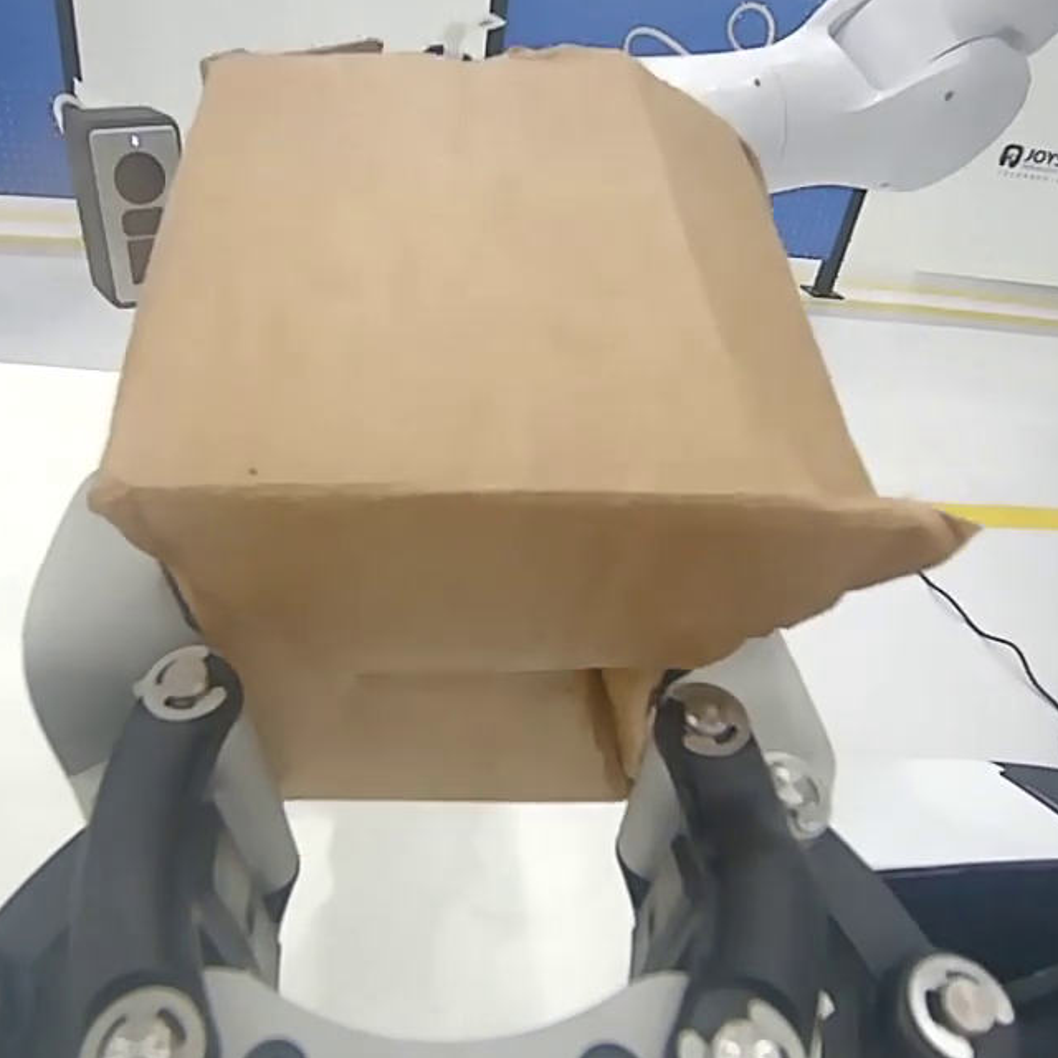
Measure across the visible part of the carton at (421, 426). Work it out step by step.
Real span ≈ 8.5 cm
Edge pixels: (179, 589), (767, 195)
Span in pixels = sqrt((767 - 179)^2 + (589 - 195)^2) = 708 px
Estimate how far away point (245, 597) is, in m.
0.086
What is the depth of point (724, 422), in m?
0.076
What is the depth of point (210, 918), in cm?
7.7
